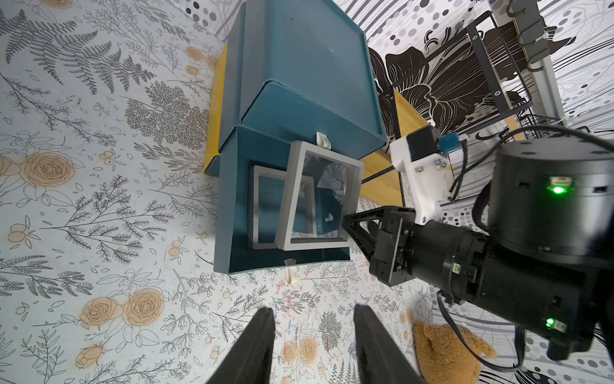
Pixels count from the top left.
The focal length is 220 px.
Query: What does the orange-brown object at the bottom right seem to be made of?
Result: Fuzzy, plush-like fabric
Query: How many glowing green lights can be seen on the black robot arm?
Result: Two
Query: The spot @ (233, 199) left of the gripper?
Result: yes
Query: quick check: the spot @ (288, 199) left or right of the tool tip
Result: left
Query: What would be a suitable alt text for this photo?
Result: A black robot arm reaches toward a blue box with a pale framed panel on a floral-patterned surface.
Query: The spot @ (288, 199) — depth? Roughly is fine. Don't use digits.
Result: twenty-three centimetres
